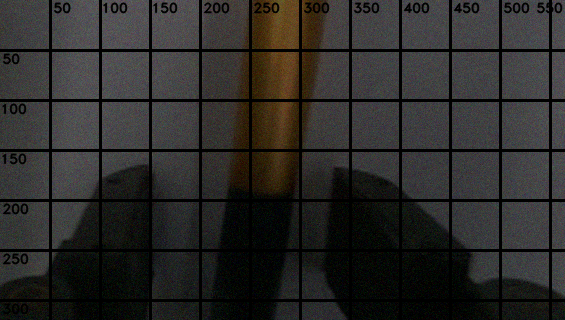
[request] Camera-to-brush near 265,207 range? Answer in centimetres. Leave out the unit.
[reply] 9.5
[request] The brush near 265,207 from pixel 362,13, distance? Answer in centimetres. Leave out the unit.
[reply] 4.2
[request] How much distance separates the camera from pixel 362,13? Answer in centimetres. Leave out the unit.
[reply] 10.6
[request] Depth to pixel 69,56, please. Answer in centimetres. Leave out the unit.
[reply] 9.8
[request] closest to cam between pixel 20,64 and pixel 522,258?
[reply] pixel 20,64
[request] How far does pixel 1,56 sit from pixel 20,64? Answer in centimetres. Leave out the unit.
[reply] 0.4
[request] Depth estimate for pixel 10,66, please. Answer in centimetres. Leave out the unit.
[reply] 9.6
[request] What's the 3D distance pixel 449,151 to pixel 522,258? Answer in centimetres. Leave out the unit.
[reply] 2.8
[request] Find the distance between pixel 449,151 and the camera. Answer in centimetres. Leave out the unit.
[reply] 11.2
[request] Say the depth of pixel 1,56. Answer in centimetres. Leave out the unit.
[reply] 9.6
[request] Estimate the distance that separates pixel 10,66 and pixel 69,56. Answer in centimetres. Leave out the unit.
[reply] 1.2
